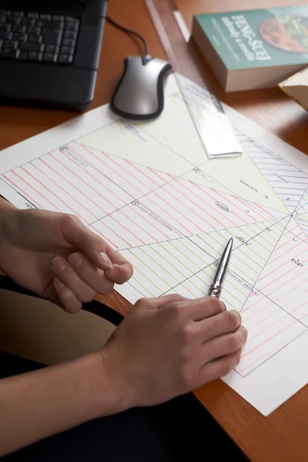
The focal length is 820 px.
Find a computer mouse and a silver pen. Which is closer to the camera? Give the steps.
Computer mouse: at (141, 88), depth ≈ 118.2 cm
Silver pen: at (221, 271), depth ≈ 96.3 cm
Depths: 96.3 < 118.2
Closer: silver pen
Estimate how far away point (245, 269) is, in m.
0.976
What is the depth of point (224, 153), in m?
1.121
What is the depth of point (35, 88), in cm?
116.1
